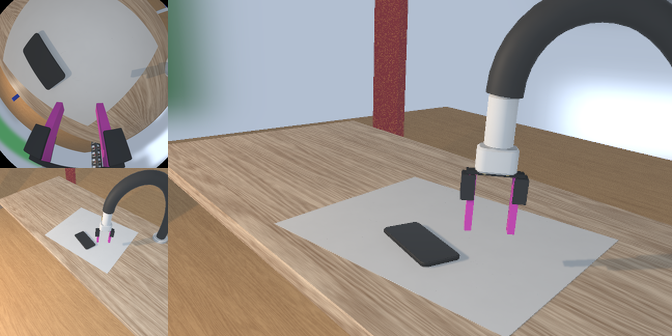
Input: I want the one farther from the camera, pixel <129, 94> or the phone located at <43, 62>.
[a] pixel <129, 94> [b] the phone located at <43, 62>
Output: [a] pixel <129, 94>
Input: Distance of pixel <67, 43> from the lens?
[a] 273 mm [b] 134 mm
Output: [b] 134 mm
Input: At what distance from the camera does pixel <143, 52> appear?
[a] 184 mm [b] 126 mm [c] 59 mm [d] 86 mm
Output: [b] 126 mm
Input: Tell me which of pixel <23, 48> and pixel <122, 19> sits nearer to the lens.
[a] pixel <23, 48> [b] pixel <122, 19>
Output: [b] pixel <122, 19>
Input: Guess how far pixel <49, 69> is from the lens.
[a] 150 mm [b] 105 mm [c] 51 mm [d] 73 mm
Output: [a] 150 mm
